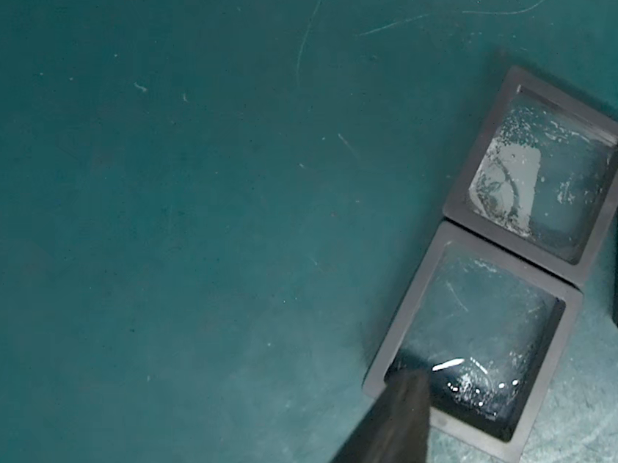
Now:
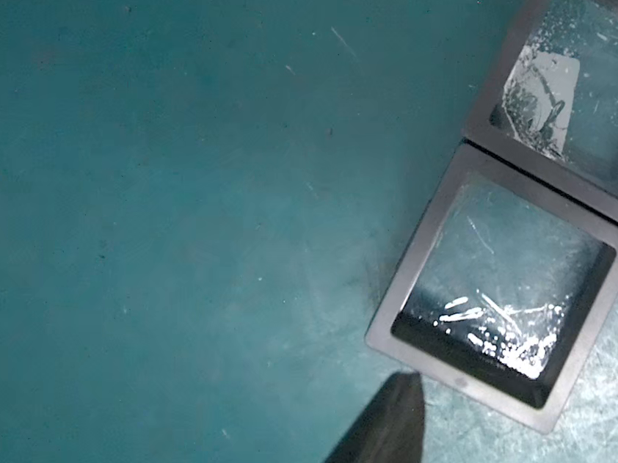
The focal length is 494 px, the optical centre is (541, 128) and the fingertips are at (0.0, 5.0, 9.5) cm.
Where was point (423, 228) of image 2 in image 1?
[410, 293]
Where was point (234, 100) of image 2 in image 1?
[256, 193]
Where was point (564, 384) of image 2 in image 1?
[527, 419]
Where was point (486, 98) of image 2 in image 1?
[460, 186]
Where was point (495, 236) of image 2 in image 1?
[468, 297]
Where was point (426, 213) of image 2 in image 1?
[413, 280]
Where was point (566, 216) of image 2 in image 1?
[526, 277]
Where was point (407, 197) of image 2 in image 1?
[396, 268]
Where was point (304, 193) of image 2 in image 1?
[311, 268]
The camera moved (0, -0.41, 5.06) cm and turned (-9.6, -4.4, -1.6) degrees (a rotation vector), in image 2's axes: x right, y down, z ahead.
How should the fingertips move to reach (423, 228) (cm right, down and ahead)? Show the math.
In image 1: (410, 293)
Lens distortion: small, but non-square pixels can throw off triangulation
Estimated depth ≈ 16.4 cm
Right of the camera ≈ -3.9 cm
Down from the camera ≈ 3.1 cm
Offset = (right, down, depth) - fingertips = (-3.9, 3.1, 16.4) - (0.0, 5.0, 9.5) = (-3.9, -1.9, 6.9) cm
Is that point where the fingertips would close? no
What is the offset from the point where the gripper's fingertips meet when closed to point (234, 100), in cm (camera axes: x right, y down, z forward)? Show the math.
In image 1: (256, 193)
Lens distortion: small
Corrected for the turn = (256, 193) rotated by (9.6, 4.4, 1.6) degrees = (306, 102)
Shift in x = 306 - 234 = 72 px
Pixels from centre = 306 - 541 = -235 px
Depth = (focal length × move right - pixels from centre × move ahead) / shift = (494 × 0 - (-235) × 5.06) / 72 = (0 - (-1189.1)) / 72 = 1189.1 / 72 = 16.5 cm
Right of the camera = (x - centre x) × depth / focal length = (234 - 541) × 16.5 / 494 = -10.3 cm
Down from the camera = (y - centre y) × depth / focal length = (100 - 128) × 16.5 / 494 = -0.9 cm
Offset = (right, down, depth) - fingertips = (-10.3, -0.9, 16.5) - (0.0, 5.0, 9.5) = (-10.3, -5.9, 7.0) cm
Is that point where the fingertips would close? no
